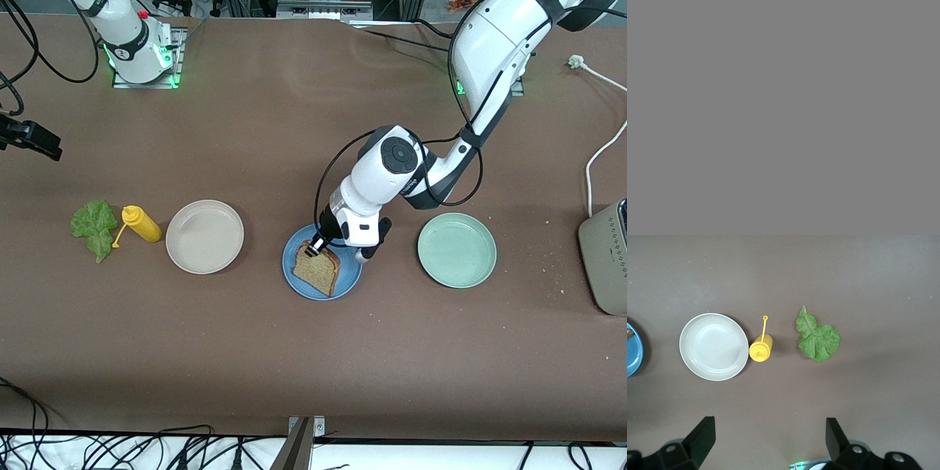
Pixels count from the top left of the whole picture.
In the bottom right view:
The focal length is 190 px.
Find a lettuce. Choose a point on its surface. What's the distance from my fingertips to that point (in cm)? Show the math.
Where the fingertips would meet: at (772, 422), depth ≈ 16.4 cm
Lettuce: at (817, 338), depth ≈ 55.8 cm
Ahead = object depth - fingertip depth = 55.8 - 16.4 = 39.4 cm
Right of the fingertips ≈ 10.6 cm
Down from the fingertips ≈ -10.4 cm
Straight-line distance = √(ahead² + right² + down²) = √(39.4² + 10.6² + (-10.4)²) = 42.1 cm
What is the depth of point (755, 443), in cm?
65.0
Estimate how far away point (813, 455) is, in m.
0.667
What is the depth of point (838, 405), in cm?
62.3
